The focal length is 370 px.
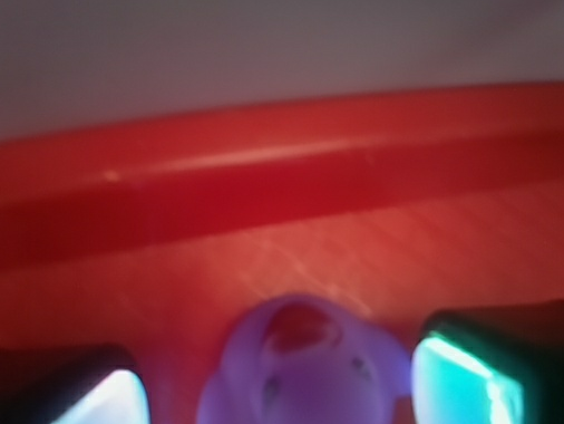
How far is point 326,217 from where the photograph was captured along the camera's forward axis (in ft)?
0.25

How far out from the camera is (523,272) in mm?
81

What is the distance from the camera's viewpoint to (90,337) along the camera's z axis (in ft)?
0.21

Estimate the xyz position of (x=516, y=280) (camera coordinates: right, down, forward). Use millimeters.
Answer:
(53, 15, 80)

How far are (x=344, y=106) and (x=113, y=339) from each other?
0.197ft

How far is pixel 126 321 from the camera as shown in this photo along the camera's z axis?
0.215 feet

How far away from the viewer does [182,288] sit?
0.225 feet

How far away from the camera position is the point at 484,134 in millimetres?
72

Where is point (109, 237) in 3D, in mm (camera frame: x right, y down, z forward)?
(-31, 4, 66)

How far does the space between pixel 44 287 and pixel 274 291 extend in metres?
0.04

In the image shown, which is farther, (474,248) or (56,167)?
(474,248)

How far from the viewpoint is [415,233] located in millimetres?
79

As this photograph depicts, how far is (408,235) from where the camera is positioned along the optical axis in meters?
0.08

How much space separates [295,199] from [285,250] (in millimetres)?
10

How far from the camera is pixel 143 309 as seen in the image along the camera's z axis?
0.218 ft

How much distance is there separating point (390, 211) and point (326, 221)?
0.048 feet

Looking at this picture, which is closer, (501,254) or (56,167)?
(56,167)

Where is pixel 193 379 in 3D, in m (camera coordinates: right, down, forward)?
(-0.015, 0.029, 0.061)

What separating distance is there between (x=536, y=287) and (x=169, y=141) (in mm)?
85
